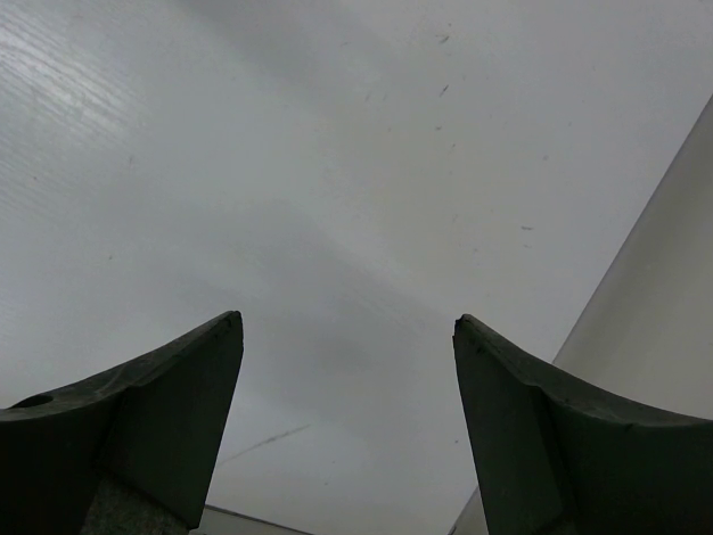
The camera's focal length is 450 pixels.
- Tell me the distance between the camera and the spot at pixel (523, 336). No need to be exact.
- 43 centimeters.
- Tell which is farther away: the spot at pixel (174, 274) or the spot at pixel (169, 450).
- The spot at pixel (174, 274).
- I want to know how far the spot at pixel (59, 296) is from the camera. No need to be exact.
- 28 centimeters.
